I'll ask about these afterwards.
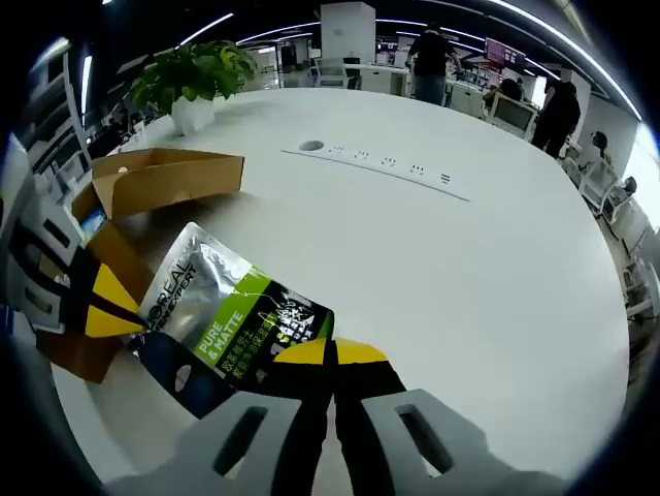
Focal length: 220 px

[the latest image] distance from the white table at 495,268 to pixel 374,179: 17.5 cm
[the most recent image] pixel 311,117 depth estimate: 44.8 cm
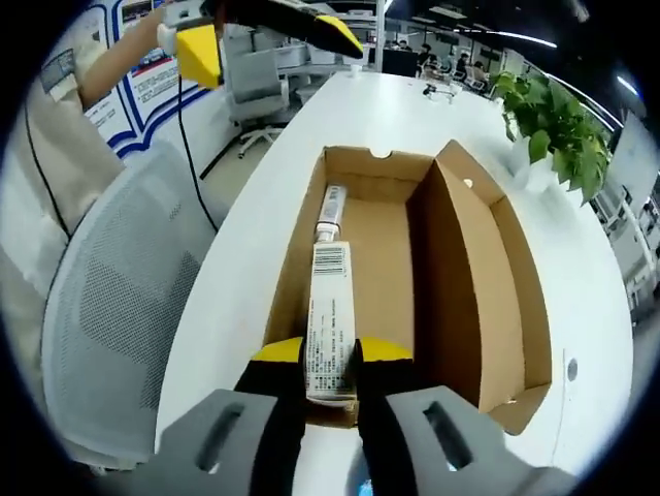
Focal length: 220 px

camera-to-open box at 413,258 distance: 26.4 cm
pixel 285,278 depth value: 16.8 cm
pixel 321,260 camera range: 16.6 cm
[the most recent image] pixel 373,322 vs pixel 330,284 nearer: pixel 330,284
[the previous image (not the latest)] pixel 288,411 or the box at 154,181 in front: pixel 288,411
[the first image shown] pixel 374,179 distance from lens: 25.9 cm
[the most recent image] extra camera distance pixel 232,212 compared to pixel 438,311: 13.4 cm
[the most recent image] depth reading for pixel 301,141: 45.5 cm
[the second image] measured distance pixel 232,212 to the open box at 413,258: 28.1 cm
